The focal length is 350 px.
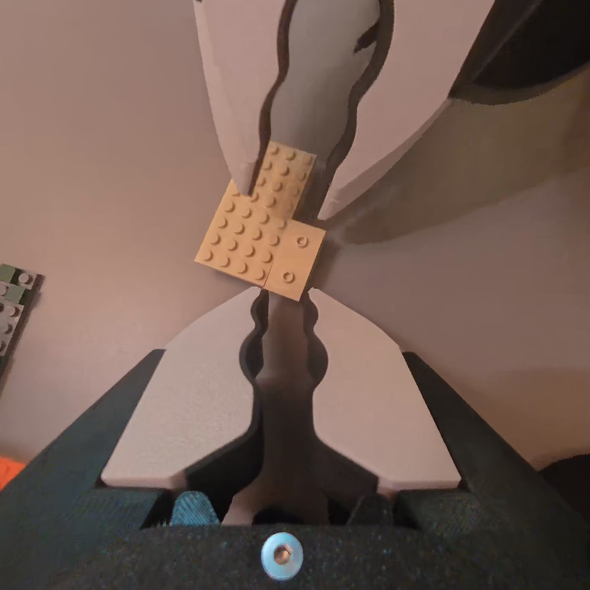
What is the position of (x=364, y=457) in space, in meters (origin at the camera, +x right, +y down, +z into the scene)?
(0.013, 0.032, 0.065)

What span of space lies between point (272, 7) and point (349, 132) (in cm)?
3.9

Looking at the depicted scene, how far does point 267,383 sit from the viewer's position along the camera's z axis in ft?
0.486

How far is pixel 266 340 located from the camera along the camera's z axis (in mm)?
153

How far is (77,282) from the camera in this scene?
0.164m

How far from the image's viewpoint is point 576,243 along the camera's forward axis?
15.8cm

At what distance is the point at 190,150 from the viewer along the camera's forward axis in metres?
0.179

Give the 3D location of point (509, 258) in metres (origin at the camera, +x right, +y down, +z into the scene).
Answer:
(0.095, -0.015, 0.158)

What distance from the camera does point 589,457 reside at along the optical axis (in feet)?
0.429

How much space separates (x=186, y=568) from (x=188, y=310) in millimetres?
122

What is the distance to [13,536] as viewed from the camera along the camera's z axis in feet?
0.165

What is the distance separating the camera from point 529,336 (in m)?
0.148

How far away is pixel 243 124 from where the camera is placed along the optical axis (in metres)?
0.111

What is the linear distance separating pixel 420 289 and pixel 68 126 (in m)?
0.196

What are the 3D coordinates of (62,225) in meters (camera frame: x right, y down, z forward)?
(-0.115, -0.033, 0.171)
